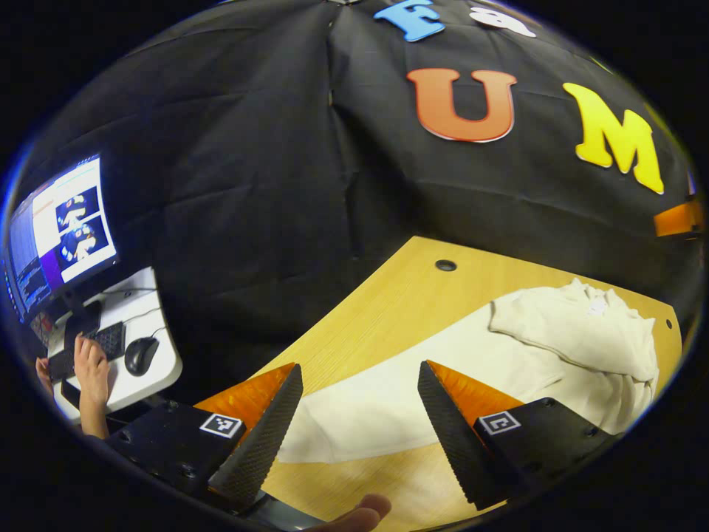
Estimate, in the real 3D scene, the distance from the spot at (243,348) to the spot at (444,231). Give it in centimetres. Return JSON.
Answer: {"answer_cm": 90.1}
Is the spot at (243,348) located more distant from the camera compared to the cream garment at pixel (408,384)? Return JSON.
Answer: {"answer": true}
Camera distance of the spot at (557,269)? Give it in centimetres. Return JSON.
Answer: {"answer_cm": 46.9}
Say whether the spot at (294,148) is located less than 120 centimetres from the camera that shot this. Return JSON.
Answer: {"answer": true}
